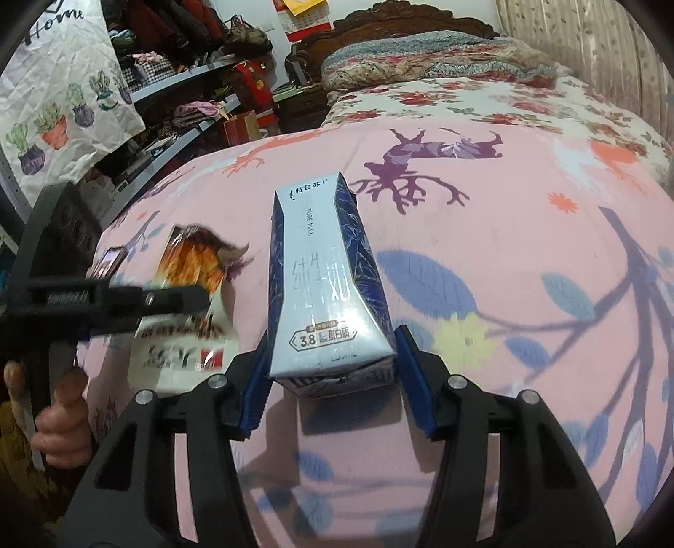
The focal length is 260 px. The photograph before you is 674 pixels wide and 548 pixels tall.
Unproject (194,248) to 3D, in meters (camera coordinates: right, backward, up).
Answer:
(-0.107, -0.174, 0.016)

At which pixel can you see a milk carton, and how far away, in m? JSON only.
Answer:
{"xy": [324, 278], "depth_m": 0.103}

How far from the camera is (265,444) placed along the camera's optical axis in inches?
4.27

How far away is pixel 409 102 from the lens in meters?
0.72

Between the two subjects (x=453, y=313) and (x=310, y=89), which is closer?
(x=453, y=313)

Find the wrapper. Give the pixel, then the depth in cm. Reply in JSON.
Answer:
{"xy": [186, 358], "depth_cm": 13.6}

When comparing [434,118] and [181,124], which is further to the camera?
[181,124]

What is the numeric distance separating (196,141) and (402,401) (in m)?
1.70

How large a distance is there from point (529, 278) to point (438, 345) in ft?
0.25

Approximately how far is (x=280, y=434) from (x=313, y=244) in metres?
0.10

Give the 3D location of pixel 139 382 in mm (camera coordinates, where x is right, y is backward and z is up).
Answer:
(-125, -118, -71)

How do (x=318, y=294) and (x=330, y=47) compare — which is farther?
(x=330, y=47)

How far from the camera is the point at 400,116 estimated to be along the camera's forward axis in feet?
2.01

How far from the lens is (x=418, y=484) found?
0.263ft

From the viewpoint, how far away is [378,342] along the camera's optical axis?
85 mm

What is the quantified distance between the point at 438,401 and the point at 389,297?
8.7 centimetres

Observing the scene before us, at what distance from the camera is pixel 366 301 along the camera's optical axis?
0.313 feet

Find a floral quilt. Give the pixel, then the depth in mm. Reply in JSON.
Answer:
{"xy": [464, 101], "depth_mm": 650}

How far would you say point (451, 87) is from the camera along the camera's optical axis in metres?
0.84

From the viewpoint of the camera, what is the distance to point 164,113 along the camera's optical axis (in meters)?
1.07
